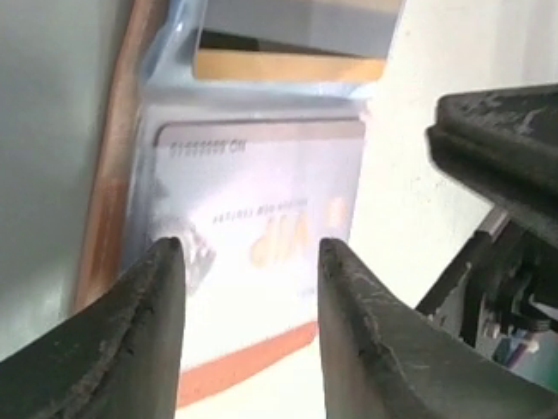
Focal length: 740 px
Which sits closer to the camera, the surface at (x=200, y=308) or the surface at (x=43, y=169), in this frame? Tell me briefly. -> Going with the surface at (x=43, y=169).
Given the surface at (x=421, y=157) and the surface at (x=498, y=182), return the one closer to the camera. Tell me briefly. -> The surface at (x=498, y=182).
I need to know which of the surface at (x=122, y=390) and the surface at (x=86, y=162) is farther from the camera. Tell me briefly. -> The surface at (x=86, y=162) lies farther out.
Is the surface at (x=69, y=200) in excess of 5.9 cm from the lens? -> yes
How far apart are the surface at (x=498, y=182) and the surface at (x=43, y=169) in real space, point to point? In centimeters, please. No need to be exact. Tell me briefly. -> 10 cm
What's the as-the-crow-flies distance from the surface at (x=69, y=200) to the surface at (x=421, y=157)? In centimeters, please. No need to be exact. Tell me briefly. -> I get 18 cm.
